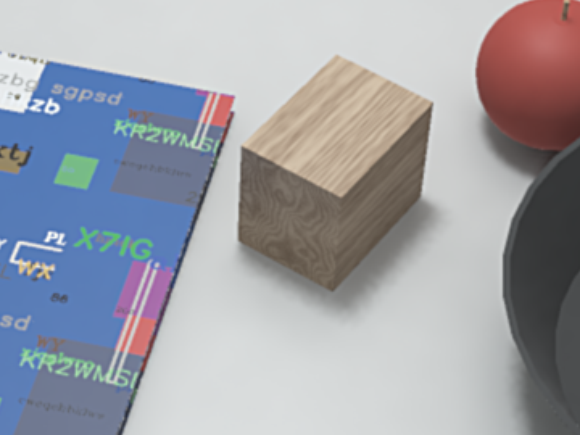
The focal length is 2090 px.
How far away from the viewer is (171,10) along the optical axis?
0.990m

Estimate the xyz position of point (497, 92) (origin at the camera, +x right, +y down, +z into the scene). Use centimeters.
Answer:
(9.0, -5.4, 90.5)

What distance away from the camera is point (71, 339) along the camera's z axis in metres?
0.834

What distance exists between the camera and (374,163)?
845 millimetres

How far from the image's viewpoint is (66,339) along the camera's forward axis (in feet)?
2.736

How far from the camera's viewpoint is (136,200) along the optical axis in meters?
0.888

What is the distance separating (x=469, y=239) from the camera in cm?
89.6

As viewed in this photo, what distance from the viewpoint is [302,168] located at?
84.1 centimetres

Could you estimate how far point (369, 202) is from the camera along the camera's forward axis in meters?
0.861

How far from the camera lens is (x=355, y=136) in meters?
0.855
